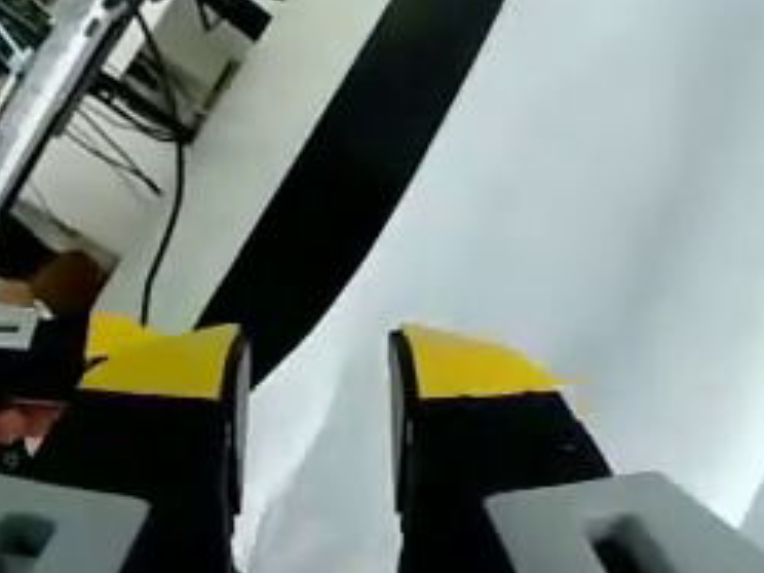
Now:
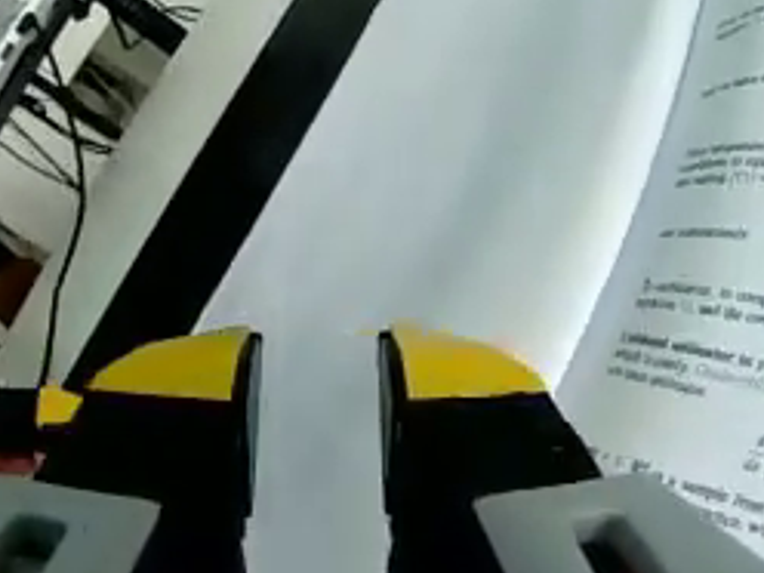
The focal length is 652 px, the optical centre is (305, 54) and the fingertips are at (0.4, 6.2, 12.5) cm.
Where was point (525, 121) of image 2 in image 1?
[728, 75]
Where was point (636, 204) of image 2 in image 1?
out of view
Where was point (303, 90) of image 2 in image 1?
[440, 61]
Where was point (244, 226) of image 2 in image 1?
[386, 207]
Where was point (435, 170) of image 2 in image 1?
[629, 131]
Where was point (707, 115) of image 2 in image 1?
out of view
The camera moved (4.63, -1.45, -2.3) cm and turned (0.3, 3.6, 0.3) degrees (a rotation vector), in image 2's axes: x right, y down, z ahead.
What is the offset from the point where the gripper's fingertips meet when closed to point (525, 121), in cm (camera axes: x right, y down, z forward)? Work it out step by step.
Match in image 1: (728, 75)
Lens distortion: too large to triangulate
Estimated depth ≈ 18.9 cm
Right of the camera ≈ 6.6 cm
Down from the camera ≈ 2.0 cm
Offset = (right, down, depth) - fingertips = (6.6, 2.0, 18.9) - (0.4, 6.2, 12.5) = (6.2, -4.2, 6.4) cm
If I closed now, would that point be between the fingertips? no
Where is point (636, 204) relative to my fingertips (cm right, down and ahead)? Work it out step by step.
Match in image 1: out of view, so can't triangulate
Estimated depth ≈ 13.6 cm
Right of the camera ≈ 7.7 cm
Down from the camera ≈ 3.5 cm
Offset = (right, down, depth) - fingertips = (7.7, 3.5, 13.6) - (0.4, 6.2, 12.5) = (7.3, -2.7, 1.1) cm
If I closed now, would that point be between the fingertips? no
